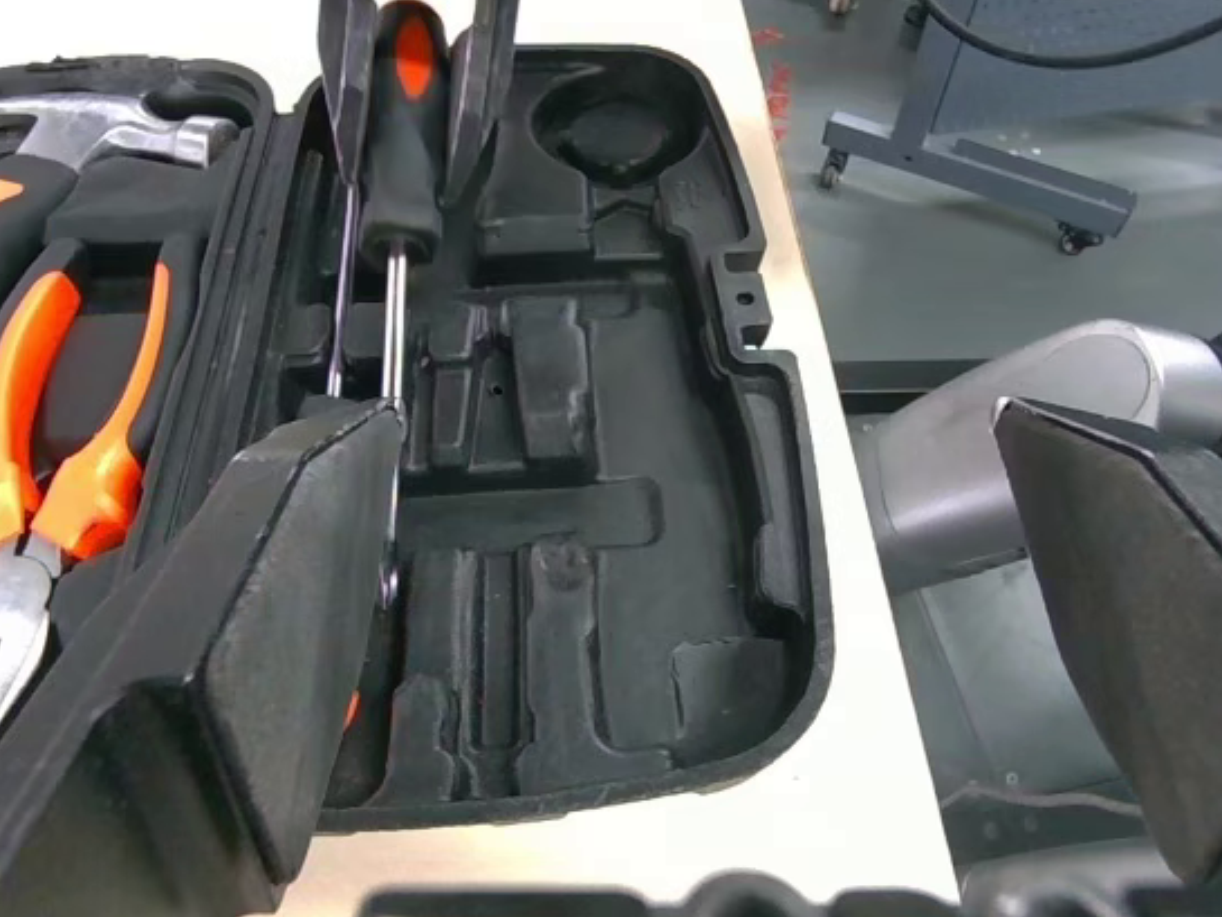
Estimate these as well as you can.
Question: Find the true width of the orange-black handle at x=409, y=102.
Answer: approximately 2.2 cm

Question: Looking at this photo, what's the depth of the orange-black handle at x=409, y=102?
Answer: approximately 24.9 cm

